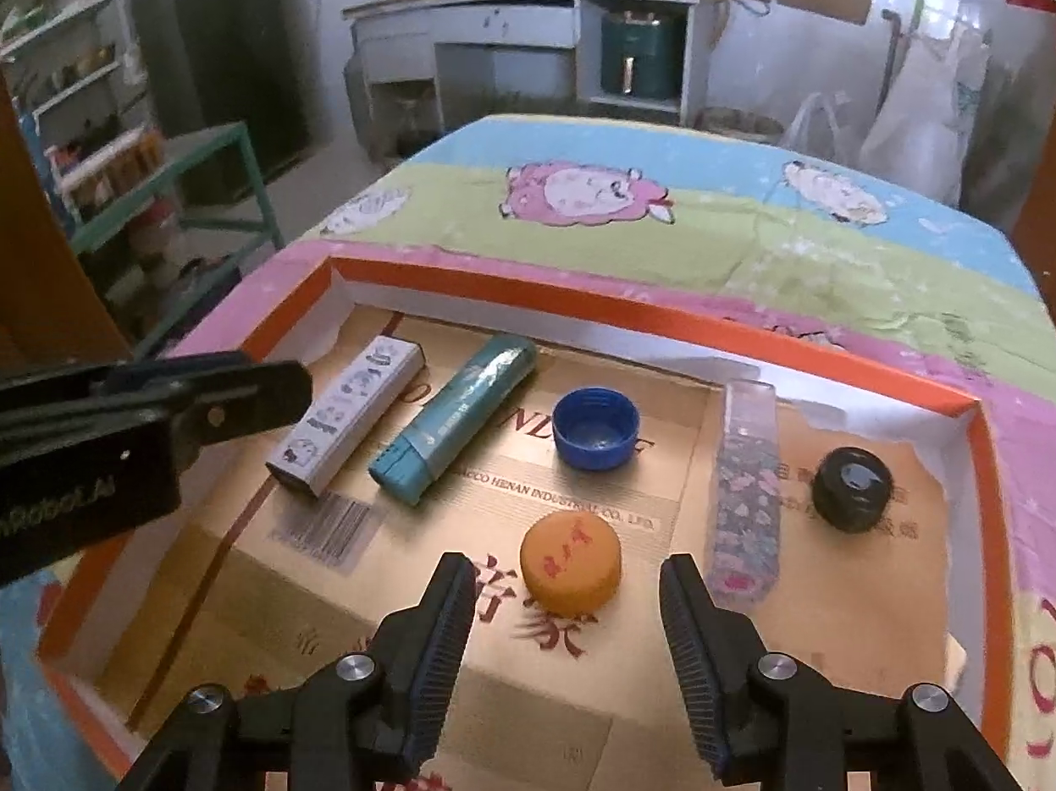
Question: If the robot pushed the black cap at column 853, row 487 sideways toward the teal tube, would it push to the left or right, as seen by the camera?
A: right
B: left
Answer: B: left

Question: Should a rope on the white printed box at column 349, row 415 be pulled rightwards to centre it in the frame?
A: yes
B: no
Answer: A: yes

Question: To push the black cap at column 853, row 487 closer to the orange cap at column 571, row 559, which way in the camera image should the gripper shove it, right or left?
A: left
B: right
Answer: A: left

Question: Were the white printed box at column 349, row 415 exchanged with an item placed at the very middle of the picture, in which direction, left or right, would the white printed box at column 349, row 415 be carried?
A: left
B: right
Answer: B: right

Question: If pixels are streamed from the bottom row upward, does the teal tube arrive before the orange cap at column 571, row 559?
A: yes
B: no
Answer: B: no

